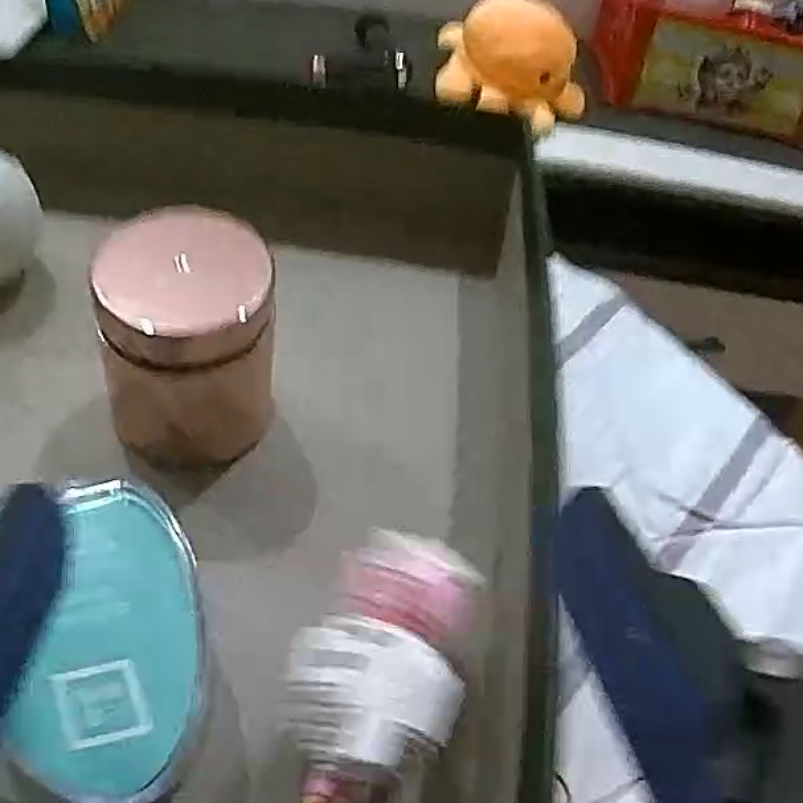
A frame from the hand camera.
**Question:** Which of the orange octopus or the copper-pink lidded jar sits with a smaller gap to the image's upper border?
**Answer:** The orange octopus.

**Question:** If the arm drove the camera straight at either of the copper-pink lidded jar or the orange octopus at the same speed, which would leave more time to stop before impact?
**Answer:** The orange octopus.

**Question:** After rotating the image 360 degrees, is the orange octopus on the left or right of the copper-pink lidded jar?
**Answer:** Right.

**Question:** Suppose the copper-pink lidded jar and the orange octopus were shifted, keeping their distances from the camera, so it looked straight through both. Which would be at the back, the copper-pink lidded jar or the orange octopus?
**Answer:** The orange octopus.

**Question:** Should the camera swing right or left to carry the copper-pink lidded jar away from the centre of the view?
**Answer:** Right.

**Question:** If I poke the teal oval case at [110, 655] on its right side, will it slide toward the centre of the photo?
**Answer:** No.

